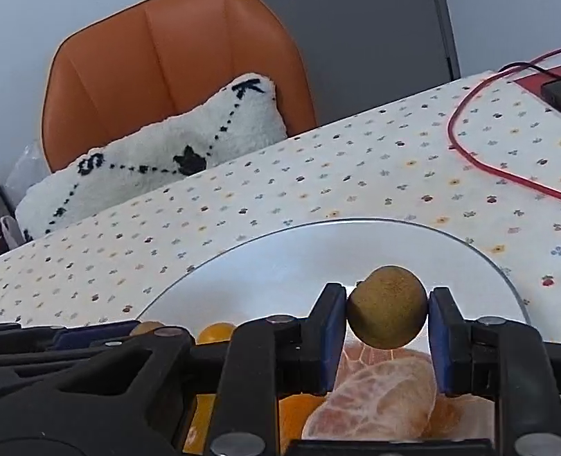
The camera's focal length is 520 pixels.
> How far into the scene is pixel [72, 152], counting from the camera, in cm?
About 83.8 cm.
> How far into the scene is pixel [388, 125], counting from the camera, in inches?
I'd say 18.4 in.
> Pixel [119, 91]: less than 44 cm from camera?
Nope.
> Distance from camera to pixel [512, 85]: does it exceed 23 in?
Nope.
